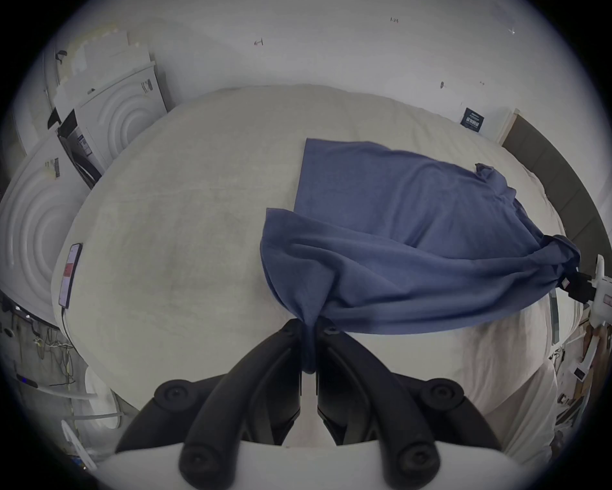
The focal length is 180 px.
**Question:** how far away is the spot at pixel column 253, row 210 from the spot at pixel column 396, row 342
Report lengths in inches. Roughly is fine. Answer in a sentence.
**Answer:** The distance of the spot at pixel column 396, row 342 from the spot at pixel column 253, row 210 is about 10 inches.

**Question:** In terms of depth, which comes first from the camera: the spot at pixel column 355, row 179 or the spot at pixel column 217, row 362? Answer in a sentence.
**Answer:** Of the two, the spot at pixel column 355, row 179 and the spot at pixel column 217, row 362, the one nearest the camera is the spot at pixel column 217, row 362.

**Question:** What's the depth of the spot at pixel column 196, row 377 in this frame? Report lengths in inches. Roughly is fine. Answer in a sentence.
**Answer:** Relative to the camera, the spot at pixel column 196, row 377 sits at a depth of 6 inches.

